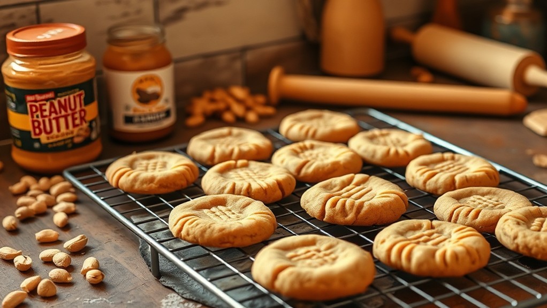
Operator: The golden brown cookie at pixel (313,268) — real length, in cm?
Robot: Approx. 8.5 cm
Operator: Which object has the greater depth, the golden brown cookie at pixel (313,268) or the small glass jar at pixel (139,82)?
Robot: The small glass jar
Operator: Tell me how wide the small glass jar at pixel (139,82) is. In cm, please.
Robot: Approx. 6.1 cm
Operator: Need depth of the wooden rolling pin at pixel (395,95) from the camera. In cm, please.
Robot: Approx. 113.3 cm
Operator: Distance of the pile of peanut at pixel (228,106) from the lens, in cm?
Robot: Approx. 114.3 cm
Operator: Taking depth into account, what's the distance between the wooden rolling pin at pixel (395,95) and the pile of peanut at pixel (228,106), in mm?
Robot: Approx. 172 mm
